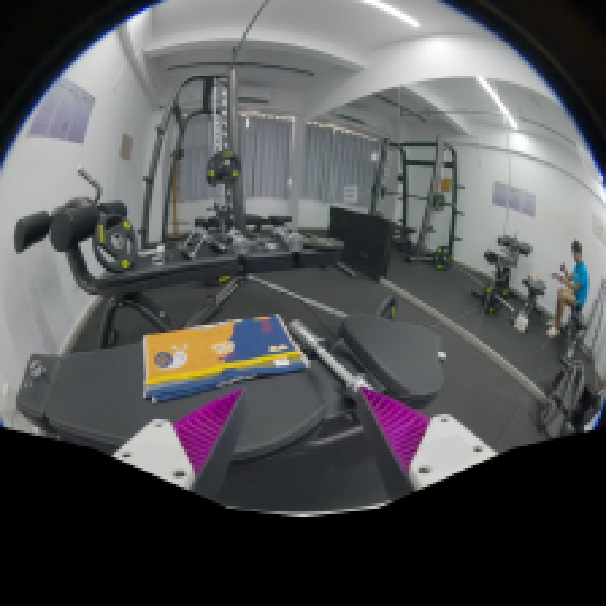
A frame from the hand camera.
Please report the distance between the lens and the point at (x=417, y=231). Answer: 15.7 feet
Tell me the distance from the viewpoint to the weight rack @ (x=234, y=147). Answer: 6.0 feet
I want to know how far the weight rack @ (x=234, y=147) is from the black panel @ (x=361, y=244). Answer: 6.0 feet
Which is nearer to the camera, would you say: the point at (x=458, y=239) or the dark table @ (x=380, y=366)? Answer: The dark table @ (x=380, y=366)
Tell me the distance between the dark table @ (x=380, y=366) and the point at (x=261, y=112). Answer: 16.0 feet
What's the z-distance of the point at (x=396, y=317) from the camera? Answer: 6.3 feet
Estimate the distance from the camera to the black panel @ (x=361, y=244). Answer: 9.1 feet
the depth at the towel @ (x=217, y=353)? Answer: 1.6 feet
